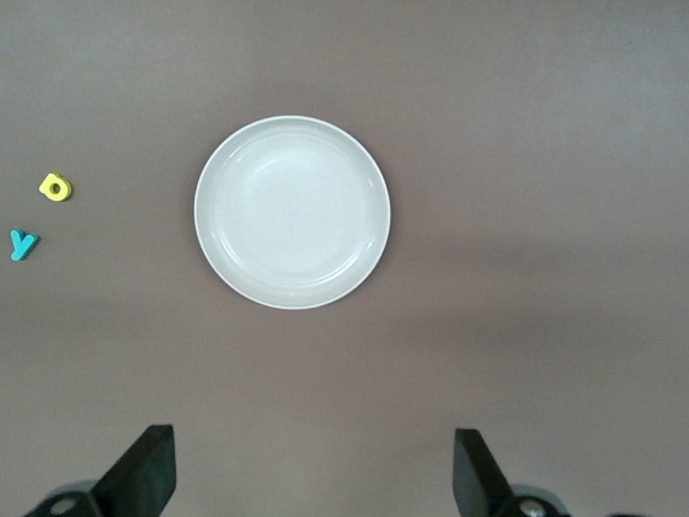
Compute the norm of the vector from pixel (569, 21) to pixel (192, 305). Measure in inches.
19.3
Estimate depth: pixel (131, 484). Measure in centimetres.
11.9
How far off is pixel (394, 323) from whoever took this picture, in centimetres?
54.4
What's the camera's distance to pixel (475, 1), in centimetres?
46.2
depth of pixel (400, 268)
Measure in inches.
20.8
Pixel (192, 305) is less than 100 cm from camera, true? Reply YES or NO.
YES.
